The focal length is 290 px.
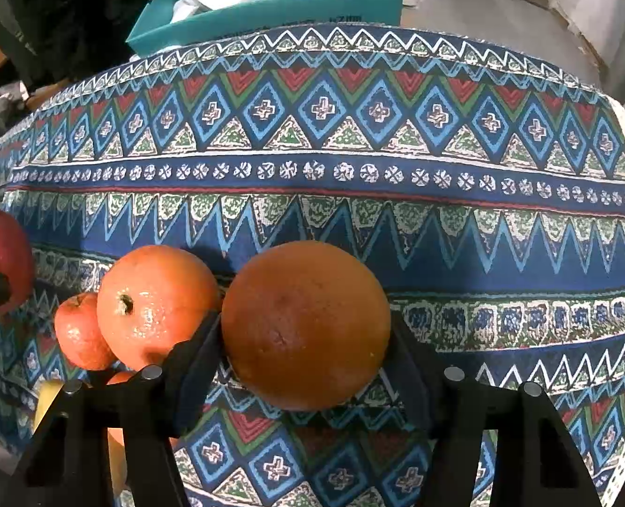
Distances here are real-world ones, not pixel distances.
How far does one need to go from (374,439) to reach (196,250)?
142 millimetres

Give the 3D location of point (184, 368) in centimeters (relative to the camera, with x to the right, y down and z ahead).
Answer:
(-3.8, 3.5, 7.6)

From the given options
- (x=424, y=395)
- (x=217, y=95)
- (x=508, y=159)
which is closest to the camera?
(x=424, y=395)

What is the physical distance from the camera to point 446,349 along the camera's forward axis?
0.418 feet

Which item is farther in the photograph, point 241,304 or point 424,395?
point 241,304

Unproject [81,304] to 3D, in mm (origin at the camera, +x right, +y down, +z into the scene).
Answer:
(-124, 29, 118)

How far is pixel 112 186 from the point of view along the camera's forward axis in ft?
0.563

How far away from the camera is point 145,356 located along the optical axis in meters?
0.101

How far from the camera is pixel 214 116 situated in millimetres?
166

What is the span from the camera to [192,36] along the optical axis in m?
0.255

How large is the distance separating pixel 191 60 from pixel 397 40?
0.477 ft

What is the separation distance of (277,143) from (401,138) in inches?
2.86

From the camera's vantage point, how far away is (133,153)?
174mm

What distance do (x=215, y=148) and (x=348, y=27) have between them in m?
0.124

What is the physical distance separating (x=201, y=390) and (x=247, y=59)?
190 millimetres

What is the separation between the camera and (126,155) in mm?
174

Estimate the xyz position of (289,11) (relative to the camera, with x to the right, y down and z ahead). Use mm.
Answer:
(-23, -269, 237)

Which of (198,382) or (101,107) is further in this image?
(101,107)

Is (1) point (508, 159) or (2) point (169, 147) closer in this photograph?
(1) point (508, 159)

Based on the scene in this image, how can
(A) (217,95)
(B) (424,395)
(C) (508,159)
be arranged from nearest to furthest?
(B) (424,395) < (C) (508,159) < (A) (217,95)

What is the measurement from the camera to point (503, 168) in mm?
140

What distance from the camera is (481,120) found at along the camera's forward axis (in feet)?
0.468

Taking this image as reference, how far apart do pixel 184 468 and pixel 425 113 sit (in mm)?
254
